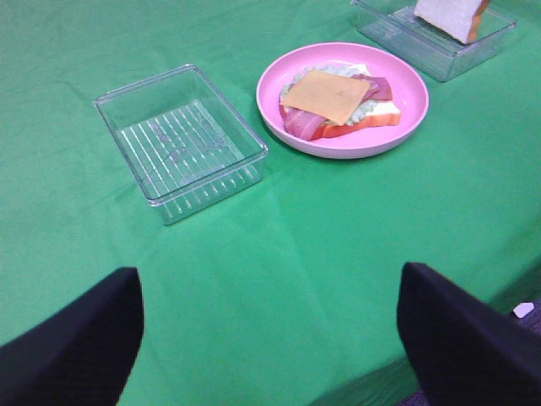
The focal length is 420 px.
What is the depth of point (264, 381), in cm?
33.5
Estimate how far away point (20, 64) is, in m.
0.637
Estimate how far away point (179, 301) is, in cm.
38.1
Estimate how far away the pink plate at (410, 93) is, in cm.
50.8
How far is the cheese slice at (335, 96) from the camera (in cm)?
53.6
